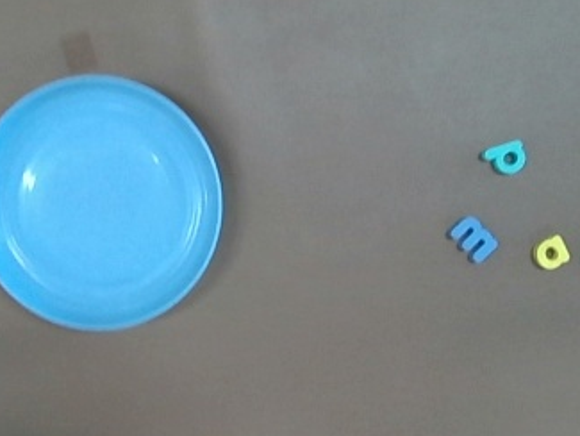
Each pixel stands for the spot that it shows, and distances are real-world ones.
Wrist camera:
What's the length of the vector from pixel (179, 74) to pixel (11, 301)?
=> Looks like 23.1 centimetres.
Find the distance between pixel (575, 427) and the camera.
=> Looks like 62.2 centimetres.
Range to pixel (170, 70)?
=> 55.2 centimetres or so.
